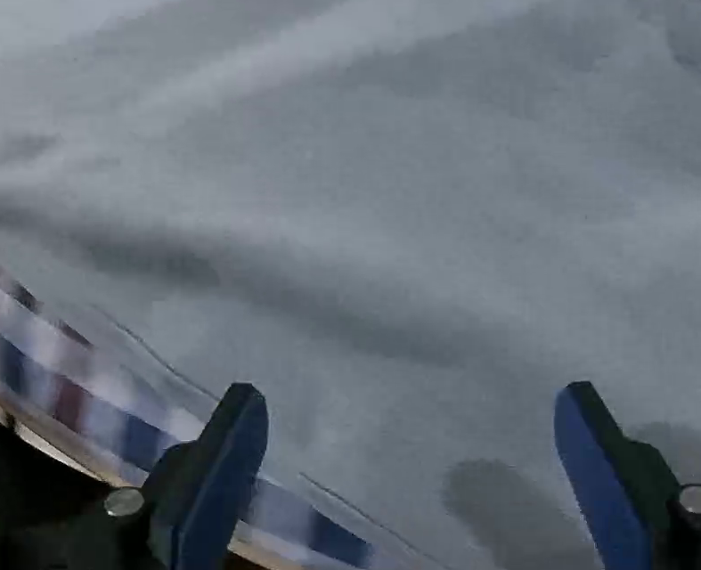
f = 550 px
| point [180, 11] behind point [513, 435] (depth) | 11.4 cm |
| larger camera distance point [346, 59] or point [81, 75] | point [81, 75] |
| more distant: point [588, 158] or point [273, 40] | point [273, 40] |
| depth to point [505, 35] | 21.9 cm |
